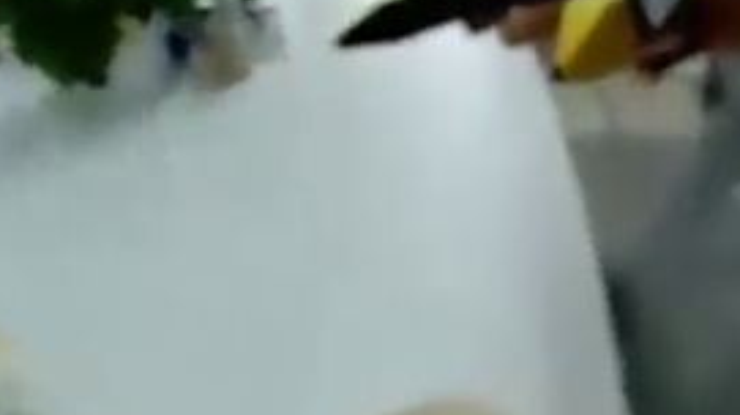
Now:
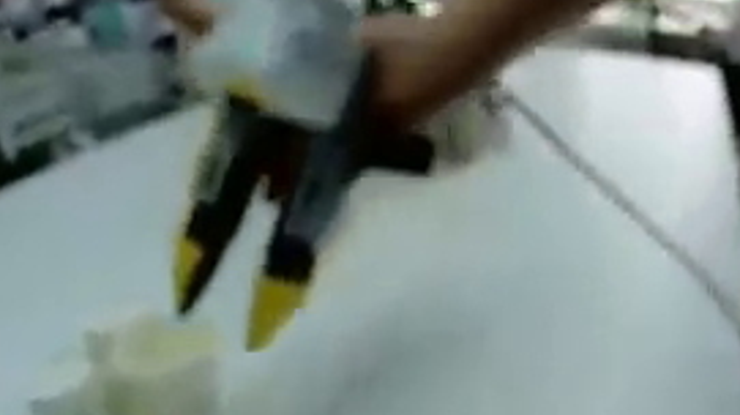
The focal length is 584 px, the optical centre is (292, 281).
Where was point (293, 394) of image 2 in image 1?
[117, 377]
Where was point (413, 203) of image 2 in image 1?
[194, 136]
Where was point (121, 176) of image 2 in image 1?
out of view
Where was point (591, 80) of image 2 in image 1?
out of view
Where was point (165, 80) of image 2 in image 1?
out of view
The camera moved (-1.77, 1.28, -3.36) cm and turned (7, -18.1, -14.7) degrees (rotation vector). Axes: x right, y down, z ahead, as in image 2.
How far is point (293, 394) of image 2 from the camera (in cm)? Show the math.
Match in image 1: (117, 377)
Lens distortion: too large to triangulate
Estimated depth ~ 43.9 cm
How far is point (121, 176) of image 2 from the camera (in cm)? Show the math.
Match in image 1: out of view, so can't triangulate
Estimated depth ~ 99.2 cm
